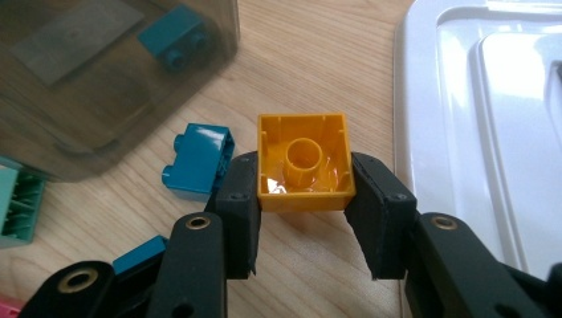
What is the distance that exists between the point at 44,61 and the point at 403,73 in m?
0.143

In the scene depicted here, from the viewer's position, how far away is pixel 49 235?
0.126m

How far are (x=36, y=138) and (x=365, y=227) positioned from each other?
0.372 feet

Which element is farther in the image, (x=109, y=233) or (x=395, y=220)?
(x=109, y=233)

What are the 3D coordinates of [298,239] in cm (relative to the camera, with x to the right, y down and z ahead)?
(0.8, 3.3, 11.9)

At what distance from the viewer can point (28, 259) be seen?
12.2cm

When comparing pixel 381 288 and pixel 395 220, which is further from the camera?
pixel 381 288

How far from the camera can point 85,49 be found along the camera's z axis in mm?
91

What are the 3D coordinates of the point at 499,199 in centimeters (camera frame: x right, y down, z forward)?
(8.7, 1.6, 11.3)

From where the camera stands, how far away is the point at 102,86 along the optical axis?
10.5 cm

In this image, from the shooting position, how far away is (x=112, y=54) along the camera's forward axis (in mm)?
100

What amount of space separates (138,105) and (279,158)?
6.8 centimetres

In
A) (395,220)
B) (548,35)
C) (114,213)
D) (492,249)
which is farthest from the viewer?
(548,35)

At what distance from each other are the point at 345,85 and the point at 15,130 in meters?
0.137

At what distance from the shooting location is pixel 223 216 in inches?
2.87

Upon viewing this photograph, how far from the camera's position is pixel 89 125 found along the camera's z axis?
11.1 cm

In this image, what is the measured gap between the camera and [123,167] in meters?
0.139
